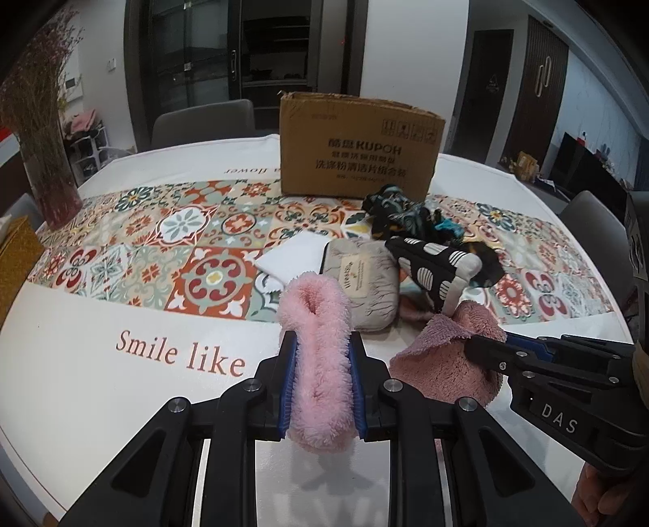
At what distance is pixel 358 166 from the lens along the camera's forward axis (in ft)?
1.096

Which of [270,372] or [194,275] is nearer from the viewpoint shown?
[270,372]

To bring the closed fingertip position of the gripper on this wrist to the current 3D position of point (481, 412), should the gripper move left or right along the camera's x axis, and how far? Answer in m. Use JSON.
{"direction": "right", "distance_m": 0.049}

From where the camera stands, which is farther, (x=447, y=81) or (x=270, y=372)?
(x=447, y=81)

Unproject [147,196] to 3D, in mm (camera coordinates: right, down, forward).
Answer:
(-345, -157, 388)

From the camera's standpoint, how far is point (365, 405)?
2.72 inches

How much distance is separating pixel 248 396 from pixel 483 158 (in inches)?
131.54

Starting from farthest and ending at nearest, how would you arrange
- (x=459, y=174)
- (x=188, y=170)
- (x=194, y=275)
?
1. (x=459, y=174)
2. (x=188, y=170)
3. (x=194, y=275)

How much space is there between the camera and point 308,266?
0.263 metres

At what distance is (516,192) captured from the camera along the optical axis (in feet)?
1.736

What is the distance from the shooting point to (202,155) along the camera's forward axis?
1.741 feet

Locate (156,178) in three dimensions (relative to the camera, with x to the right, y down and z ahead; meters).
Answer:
(-0.377, -0.222, 0.446)

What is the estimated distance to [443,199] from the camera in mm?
417

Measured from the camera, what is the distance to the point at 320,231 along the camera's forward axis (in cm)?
32.0

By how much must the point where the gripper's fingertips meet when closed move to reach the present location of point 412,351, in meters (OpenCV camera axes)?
(0.062, 0.017, 0.026)

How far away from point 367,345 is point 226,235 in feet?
0.731

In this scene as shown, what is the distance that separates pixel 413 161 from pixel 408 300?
0.721ft

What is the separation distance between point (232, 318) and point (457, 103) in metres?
4.019

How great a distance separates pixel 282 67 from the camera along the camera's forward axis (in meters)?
2.551

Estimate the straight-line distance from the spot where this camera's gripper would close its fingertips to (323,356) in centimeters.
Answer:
3.2

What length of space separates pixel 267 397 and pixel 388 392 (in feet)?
0.126

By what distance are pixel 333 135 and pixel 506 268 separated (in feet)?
1.027

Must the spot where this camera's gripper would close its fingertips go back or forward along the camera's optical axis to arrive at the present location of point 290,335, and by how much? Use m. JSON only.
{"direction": "back", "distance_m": 0.022}

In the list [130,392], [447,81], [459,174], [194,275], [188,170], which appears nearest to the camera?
[130,392]

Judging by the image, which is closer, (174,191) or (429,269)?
(429,269)

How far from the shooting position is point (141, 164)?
527mm

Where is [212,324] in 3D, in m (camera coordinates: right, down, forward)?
(-0.103, 0.046, 0.217)
